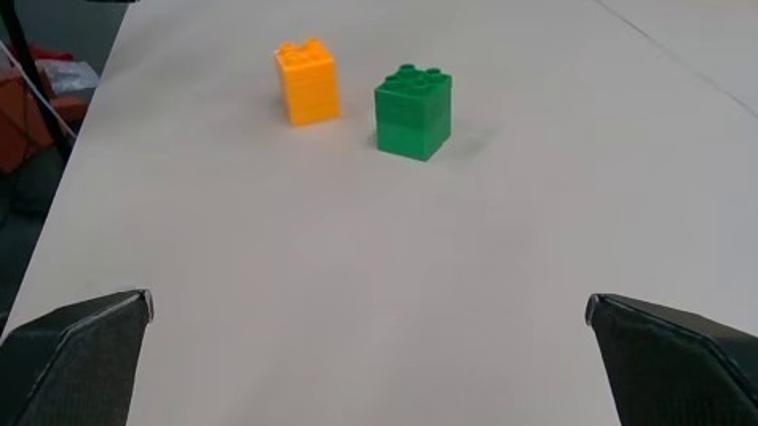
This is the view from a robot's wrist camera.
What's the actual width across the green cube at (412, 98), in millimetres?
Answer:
39
